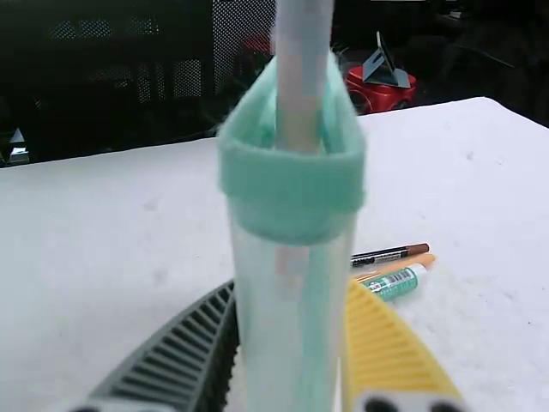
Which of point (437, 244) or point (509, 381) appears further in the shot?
point (437, 244)

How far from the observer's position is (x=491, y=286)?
322 millimetres

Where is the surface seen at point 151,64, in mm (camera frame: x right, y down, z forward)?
(-182, -205, 572)

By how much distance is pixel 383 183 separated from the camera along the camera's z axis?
1.409 ft

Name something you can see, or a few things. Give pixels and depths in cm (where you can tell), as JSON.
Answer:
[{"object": "clear pouch", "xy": [287, 326]}, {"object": "green glue stick", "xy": [396, 281], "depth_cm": 30.9}, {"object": "brown pen", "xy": [390, 254], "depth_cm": 34.3}, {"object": "white pen", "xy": [302, 77]}, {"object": "white table", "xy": [104, 258], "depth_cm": 33.6}]

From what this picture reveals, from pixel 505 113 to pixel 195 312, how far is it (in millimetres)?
613

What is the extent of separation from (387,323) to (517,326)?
244 mm

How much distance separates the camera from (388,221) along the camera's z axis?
38.0cm

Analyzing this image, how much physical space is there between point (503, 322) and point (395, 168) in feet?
0.68

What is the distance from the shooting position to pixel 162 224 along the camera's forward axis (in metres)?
0.37

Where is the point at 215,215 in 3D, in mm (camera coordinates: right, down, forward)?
(-59, 11, 381)

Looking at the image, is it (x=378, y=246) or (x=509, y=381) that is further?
(x=378, y=246)

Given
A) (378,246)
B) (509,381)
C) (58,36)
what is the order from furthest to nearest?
(58,36), (378,246), (509,381)

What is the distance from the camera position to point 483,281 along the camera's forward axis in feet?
1.07

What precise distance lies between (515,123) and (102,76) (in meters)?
0.59

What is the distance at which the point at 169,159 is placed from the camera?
45.7 centimetres

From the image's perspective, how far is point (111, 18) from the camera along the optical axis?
0.50m

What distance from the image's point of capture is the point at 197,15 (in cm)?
54.4
